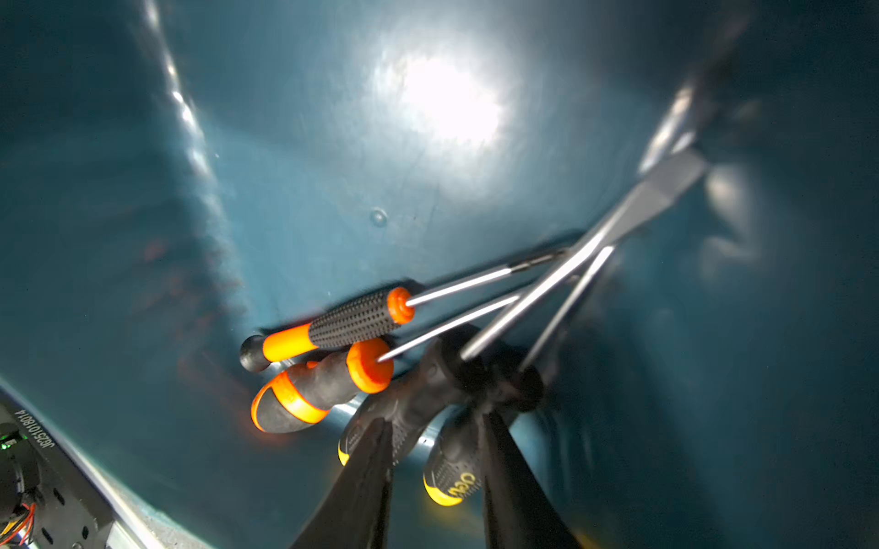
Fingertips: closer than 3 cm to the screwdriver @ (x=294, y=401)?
No
